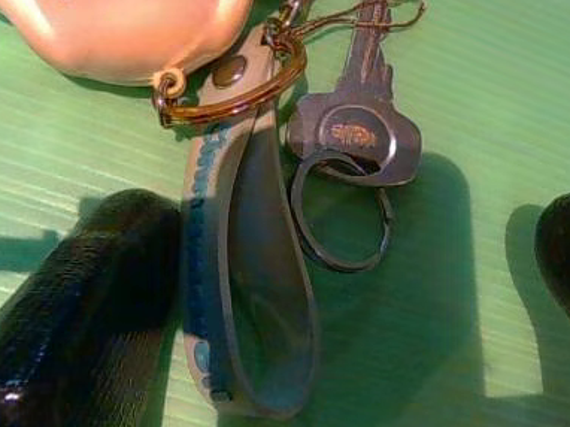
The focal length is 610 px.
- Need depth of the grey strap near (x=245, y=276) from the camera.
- 10.2 centimeters
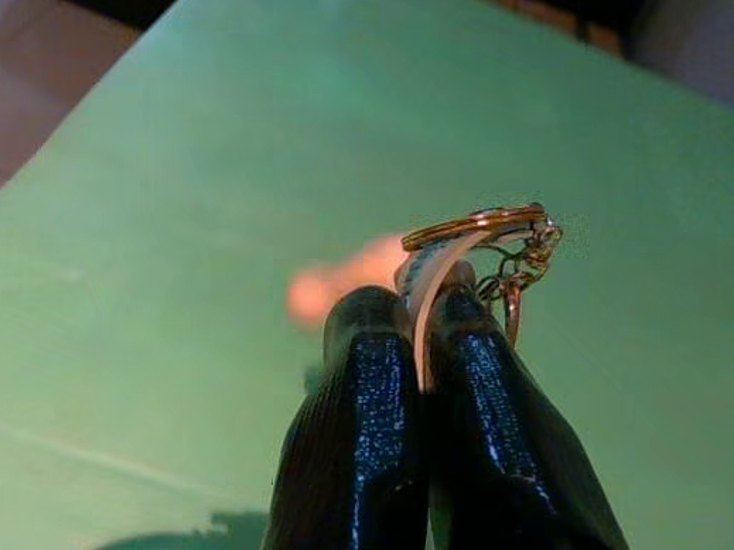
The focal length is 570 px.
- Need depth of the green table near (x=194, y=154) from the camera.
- 26.6 centimeters
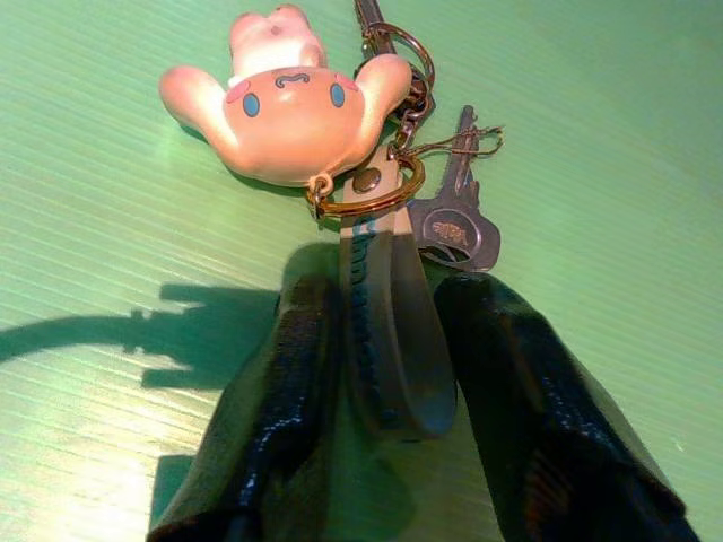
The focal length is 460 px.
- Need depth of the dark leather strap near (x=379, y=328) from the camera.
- 8.4 centimeters
